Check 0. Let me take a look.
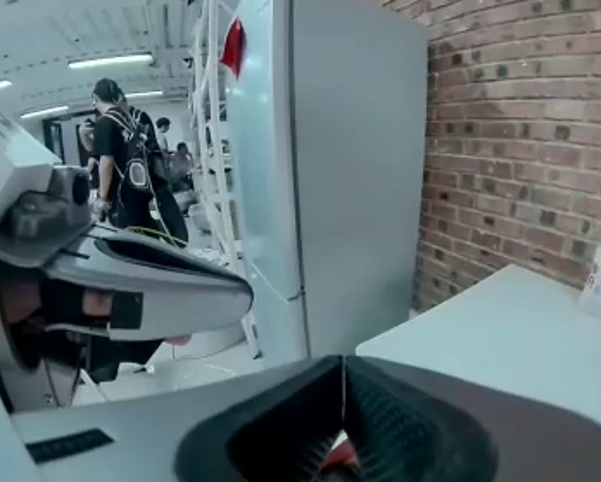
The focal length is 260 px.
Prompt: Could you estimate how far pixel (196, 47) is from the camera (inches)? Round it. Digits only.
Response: 59

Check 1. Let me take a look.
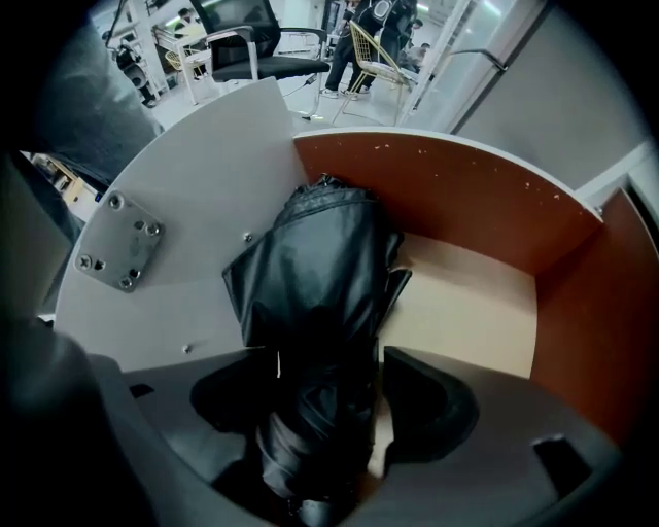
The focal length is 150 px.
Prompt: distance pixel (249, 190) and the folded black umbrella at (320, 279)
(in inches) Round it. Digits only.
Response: 3

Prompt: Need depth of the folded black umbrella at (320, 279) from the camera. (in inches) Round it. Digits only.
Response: 3

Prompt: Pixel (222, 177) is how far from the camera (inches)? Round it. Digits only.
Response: 3

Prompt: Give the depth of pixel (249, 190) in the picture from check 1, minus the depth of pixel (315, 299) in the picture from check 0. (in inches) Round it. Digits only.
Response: -26

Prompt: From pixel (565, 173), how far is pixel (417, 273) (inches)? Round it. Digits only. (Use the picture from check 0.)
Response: 27

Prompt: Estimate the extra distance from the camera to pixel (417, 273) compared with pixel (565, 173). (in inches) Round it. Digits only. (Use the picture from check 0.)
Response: 23

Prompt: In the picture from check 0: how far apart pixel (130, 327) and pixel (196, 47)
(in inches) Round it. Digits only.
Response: 80

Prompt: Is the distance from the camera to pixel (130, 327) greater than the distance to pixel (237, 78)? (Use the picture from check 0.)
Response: No.

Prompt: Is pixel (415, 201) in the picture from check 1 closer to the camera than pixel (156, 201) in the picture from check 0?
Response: Yes.

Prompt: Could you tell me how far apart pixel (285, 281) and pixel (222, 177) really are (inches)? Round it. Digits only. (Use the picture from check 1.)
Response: 3

